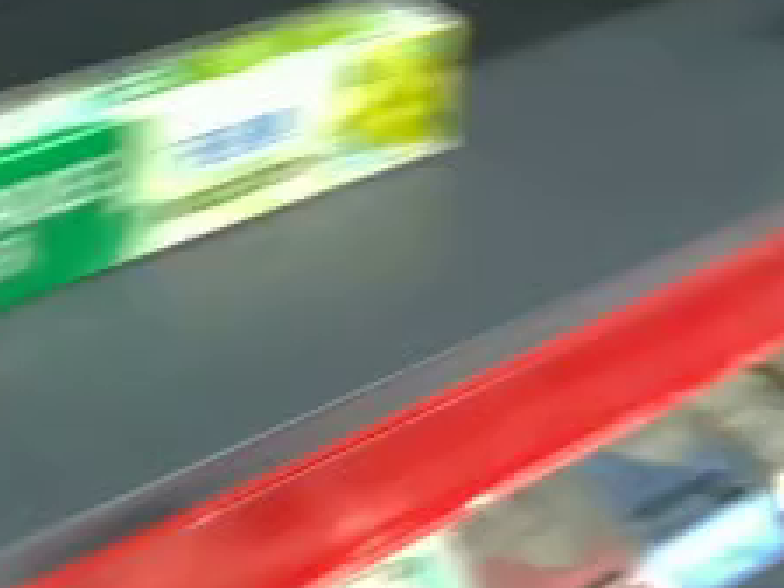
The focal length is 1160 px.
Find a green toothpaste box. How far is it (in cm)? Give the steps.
Pixel: (103, 162)
Endpoints: (78, 71), (132, 259)
Size in pixels = √((132 − 78)² + (259 − 71)²) = 196 px
Real size ≈ 6.1 cm
Distance = focal length × real size / size in pixels = 1160 × 6.1 / 196 = 36.1 cm
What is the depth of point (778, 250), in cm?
37.8
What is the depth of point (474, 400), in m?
0.342
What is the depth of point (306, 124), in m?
0.378
